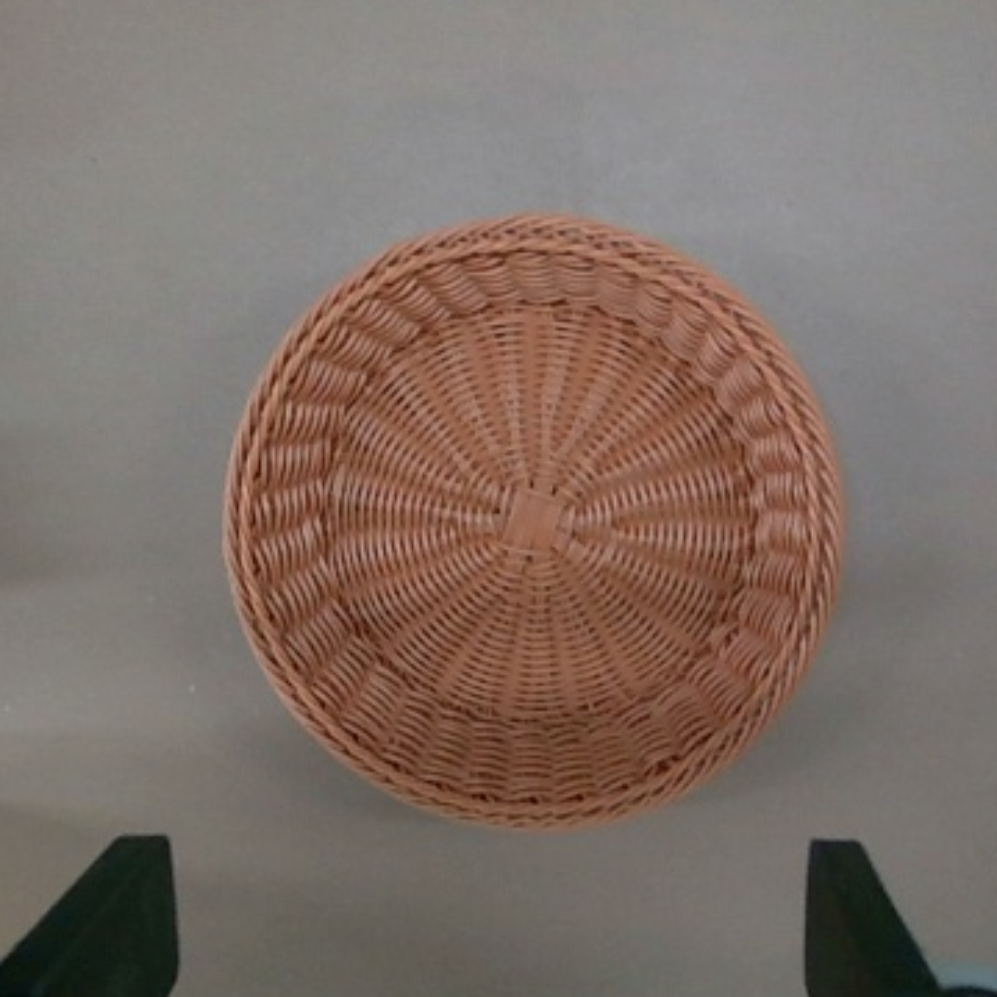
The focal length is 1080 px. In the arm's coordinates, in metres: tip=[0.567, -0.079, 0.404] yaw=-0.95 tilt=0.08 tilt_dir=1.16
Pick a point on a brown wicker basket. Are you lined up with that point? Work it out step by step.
Brown wicker basket: at (537, 506)
Going straight down, the gripper lands at: (584, 539)
Offset right in the picture ≈ -0.024 m
Offset up in the picture ≈ 0.016 m
Picture right, in the arm's axes = (cos(yaw), sin(yaw)) = (cos(-0.95), sin(-0.95)) = (0.582, -0.813)
Picture up, in the arm's axes = (-sin(yaw), cos(yaw)) = (0.813, 0.582)
Move = offset right × picture right + offset up × picture up = -0.024 × (0.582, -0.813) + 0.016 × (0.813, 0.582) = (-0.001, 0.029) m
Goal = tip + move = (0.567, -0.079) + (-0.001, 0.029) = (0.566, -0.050) m
Length of the move = √((-0.001)² + 0.029²) = 0.029 m
Lined up (within 0.02 m)? 0.029 ≥ 0.02, so no
